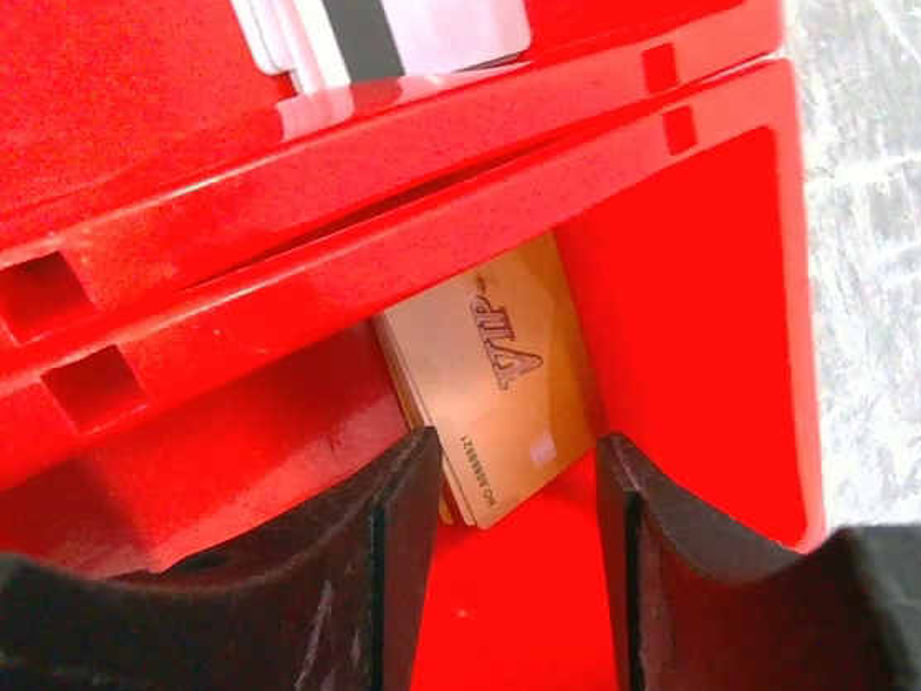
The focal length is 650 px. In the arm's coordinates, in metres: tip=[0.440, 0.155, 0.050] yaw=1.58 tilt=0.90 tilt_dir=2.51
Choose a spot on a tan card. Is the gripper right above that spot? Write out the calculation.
Tan card: at (487, 358)
Going straight down, the gripper lands at: (463, 408)
Error right in the image ≈ 0.008 m
Error up in the image ≈ 0.013 m
Image right, in the arm's axes = (cos(yaw), sin(yaw)) = (cos(1.58), sin(1.58)) = (-0.009, 1.000)
Image up, in the arm's axes = (-sin(yaw), cos(yaw)) = (-1.000, -0.009)
Move = error right × image right + error up × image up = 0.008 × (-0.009, 1.000) + 0.013 × (-1.000, -0.009) = (-0.013, 0.008) m
New position = tip + move = (0.440, 0.155) + (-0.013, 0.008) = (0.427, 0.163) m
Length of the move = √((-0.013)² + 0.008²) = 0.015 m
Lined up (within 0.02 m)? 0.015 < 0.02, so yes
